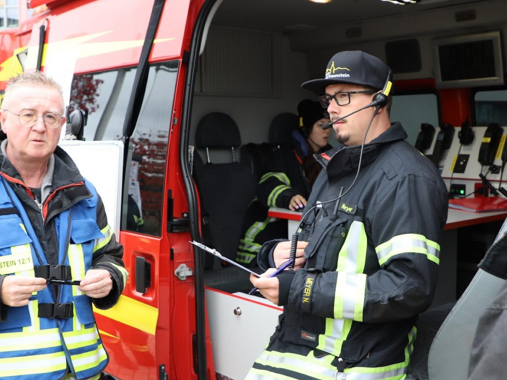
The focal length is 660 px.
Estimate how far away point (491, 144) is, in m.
5.141
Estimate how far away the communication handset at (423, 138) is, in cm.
566.4
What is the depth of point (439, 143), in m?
5.520
